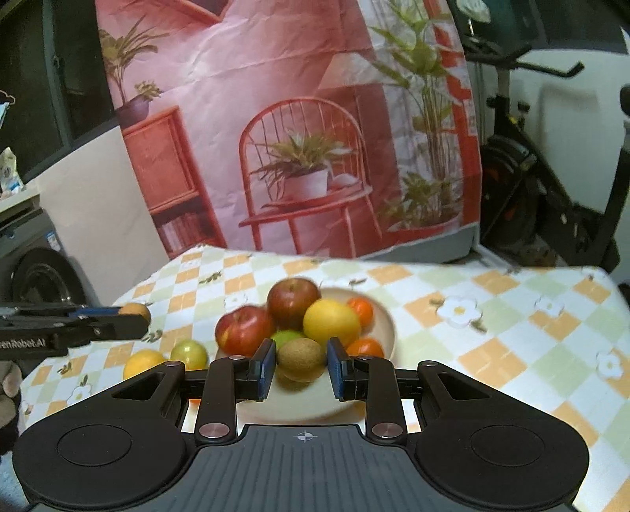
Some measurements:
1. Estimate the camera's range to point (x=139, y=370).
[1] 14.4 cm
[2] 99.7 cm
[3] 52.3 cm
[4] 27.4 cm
4
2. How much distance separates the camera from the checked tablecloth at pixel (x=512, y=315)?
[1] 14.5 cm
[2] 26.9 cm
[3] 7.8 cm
2
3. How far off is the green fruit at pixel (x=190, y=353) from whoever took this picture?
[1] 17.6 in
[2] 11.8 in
2
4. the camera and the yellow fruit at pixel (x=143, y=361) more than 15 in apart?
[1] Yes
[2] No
2
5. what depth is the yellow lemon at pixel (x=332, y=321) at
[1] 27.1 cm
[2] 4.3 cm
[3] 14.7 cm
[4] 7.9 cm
1
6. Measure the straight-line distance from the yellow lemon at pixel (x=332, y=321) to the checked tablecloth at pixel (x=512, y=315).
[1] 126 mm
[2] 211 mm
2
